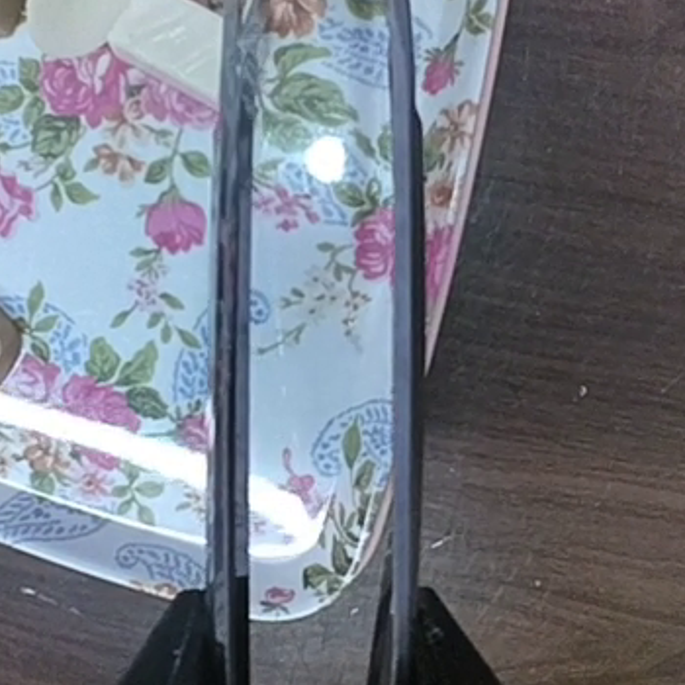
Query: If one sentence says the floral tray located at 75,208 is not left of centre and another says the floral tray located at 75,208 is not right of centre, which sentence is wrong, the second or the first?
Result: The first
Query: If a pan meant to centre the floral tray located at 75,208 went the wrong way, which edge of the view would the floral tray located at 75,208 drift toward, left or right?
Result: Left
